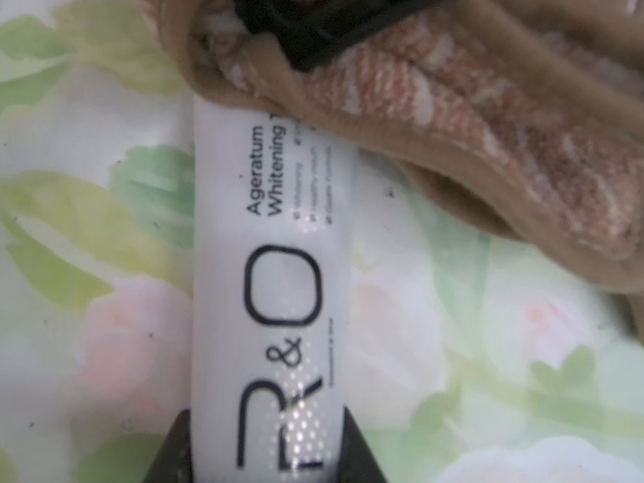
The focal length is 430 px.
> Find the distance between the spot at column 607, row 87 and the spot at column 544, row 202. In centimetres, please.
~2.1 centimetres.
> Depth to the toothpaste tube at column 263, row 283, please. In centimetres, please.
~7.8 centimetres.
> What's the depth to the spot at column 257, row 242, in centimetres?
~7.9 centimetres.
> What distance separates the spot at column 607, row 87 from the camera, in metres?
~0.079 metres.
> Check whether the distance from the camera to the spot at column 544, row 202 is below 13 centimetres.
Yep.
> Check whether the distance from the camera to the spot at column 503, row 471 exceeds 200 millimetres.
Nope.
